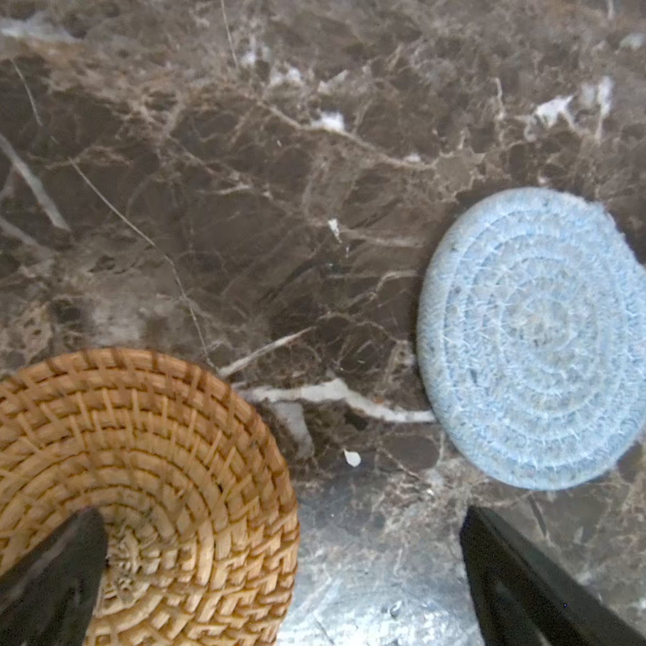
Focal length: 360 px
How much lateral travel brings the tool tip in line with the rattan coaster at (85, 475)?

left: 0.053 meters

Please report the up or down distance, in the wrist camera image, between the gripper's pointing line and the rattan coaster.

up: 0.010 meters

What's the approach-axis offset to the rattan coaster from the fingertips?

0.009 meters

